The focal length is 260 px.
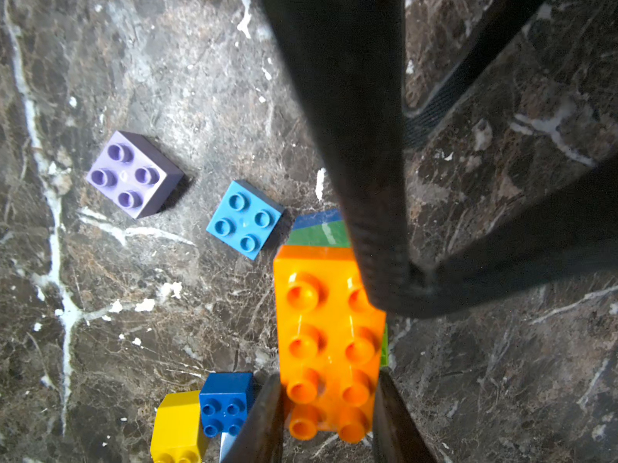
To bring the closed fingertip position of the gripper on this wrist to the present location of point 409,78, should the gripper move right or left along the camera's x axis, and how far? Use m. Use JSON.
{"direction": "right", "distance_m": 0.053}

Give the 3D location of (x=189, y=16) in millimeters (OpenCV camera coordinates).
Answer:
(-64, -108, 147)

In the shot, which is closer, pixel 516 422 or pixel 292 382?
pixel 292 382

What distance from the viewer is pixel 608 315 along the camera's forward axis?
7.07 inches

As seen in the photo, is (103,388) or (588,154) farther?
(103,388)

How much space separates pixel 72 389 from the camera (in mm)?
201

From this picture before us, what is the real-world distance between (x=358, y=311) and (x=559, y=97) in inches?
7.28

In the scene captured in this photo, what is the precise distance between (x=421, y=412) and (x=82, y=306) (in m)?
0.26

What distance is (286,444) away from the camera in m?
0.21

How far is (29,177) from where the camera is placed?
168 millimetres

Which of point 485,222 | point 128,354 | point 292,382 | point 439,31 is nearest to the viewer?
point 292,382

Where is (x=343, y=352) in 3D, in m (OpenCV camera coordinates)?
(0.010, 0.032, 0.073)

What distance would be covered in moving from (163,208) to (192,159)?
0.04 metres

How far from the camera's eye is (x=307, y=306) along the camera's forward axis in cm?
7.0

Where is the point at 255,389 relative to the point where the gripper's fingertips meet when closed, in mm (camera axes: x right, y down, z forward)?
(-47, 60, 105)

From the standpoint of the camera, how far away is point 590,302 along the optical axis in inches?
7.00

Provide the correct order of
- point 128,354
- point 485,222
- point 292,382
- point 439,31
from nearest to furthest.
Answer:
point 292,382
point 439,31
point 485,222
point 128,354

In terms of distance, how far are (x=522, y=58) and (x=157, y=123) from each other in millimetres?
215

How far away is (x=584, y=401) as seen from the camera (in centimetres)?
19.7

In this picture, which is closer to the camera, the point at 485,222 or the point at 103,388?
the point at 485,222

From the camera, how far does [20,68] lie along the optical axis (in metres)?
0.15

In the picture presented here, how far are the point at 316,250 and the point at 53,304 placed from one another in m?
0.21

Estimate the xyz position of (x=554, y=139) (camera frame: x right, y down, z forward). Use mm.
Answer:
(153, -54, 154)

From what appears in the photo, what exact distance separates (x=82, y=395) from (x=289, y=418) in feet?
0.69

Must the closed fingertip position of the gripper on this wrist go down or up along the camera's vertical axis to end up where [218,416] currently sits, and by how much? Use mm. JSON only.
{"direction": "down", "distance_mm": 65}

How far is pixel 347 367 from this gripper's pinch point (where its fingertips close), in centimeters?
2.4

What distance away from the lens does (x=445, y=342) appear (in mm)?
187
